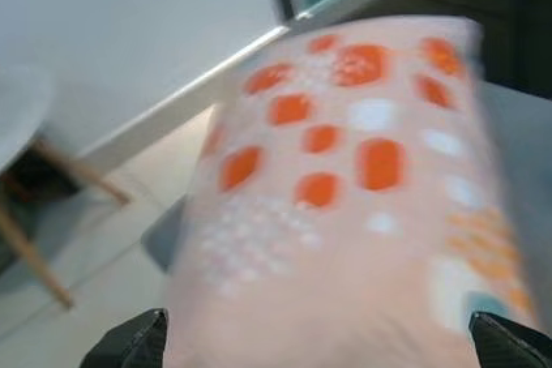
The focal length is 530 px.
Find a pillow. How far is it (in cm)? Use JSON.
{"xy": [343, 212], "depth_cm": 50.6}
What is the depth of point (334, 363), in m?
0.438
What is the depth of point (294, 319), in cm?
46.3
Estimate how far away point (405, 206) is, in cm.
50.2
